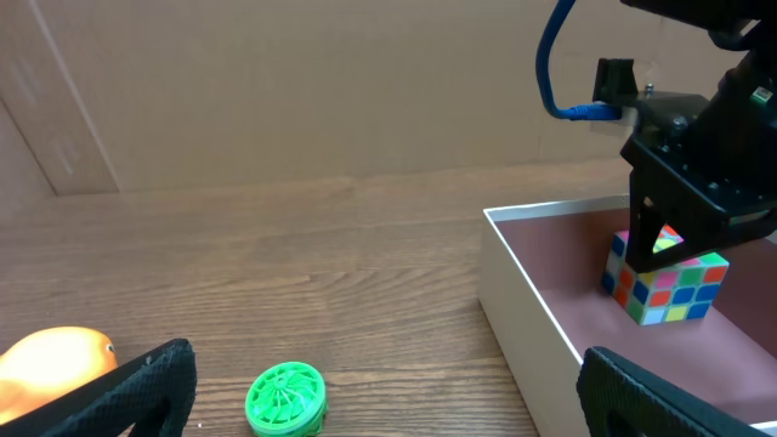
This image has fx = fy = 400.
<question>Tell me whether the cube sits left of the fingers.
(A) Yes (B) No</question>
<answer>B</answer>
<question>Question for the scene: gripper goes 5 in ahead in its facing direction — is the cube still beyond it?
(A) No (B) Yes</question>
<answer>B</answer>
